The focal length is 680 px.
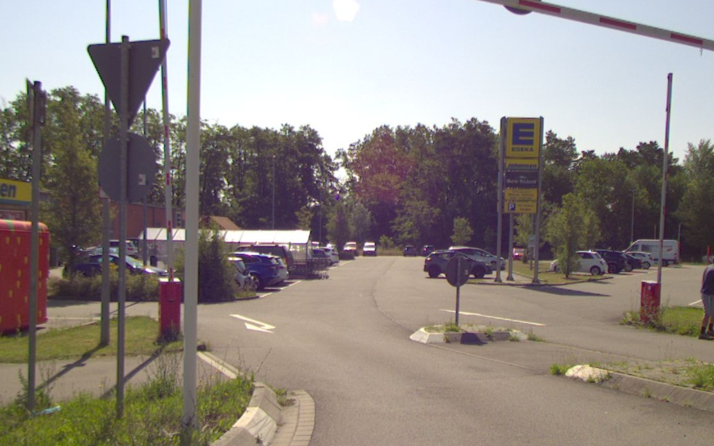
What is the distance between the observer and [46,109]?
5965 millimetres

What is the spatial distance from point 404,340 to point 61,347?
5.89 m

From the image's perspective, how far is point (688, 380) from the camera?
7.84 metres

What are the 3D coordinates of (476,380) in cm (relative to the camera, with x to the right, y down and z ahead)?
(148, 188, 844)

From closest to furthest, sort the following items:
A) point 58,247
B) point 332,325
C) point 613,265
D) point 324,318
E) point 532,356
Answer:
point 532,356
point 332,325
point 324,318
point 58,247
point 613,265

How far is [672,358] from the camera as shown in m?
10.0

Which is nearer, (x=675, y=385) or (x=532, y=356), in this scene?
(x=675, y=385)

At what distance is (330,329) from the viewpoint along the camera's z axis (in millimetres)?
14291

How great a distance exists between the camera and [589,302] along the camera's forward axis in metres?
23.3

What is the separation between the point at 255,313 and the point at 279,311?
89 centimetres

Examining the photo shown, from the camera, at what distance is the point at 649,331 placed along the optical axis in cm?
1545

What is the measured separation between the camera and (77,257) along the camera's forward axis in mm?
25247

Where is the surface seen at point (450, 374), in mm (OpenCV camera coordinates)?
(1209, 1904, 8835)

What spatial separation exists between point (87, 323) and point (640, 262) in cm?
4671

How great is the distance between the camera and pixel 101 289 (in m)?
24.2

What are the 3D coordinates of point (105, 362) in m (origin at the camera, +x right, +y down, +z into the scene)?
(-3.45, 1.85, 9.22)

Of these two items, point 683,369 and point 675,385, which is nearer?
point 675,385

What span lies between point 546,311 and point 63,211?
17578 mm

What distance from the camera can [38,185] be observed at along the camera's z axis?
19.7ft

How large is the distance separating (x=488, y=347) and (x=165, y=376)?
230 inches

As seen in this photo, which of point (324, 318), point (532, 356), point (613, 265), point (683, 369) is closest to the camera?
point (683, 369)

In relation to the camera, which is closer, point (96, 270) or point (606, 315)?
point (606, 315)

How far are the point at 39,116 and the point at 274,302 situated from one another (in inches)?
676
